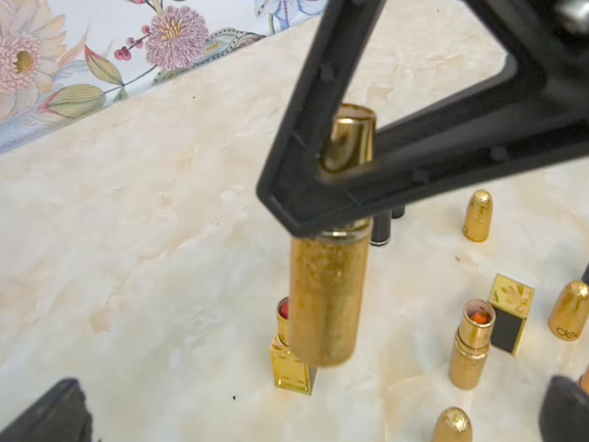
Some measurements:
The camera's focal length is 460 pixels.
Input: Compute the depth of pixel column 32, row 30 in camera coordinates. (in cm)
Output: 49
Input: how far away is pixel column 199, row 294 from the camera in this shot
(in cm)
Output: 36
Input: Please determine how far apart pixel column 94, row 81 and pixel column 378, row 416 are. (in cm)
Output: 48
Input: Estimate the real-world distance between pixel column 32, row 30 and pixel column 588, row 379. (in cm)
Output: 56
Input: From the camera, how far is pixel column 588, row 379 in cm?
Output: 23
Input: What is the depth value of pixel column 8, row 228 in cm?
Output: 42
Input: Work out which of pixel column 94, row 81 and pixel column 264, row 367 is closer to the camera.
Output: pixel column 264, row 367
Input: At what distance from the camera does pixel column 378, row 416 appear in cm?
Output: 29
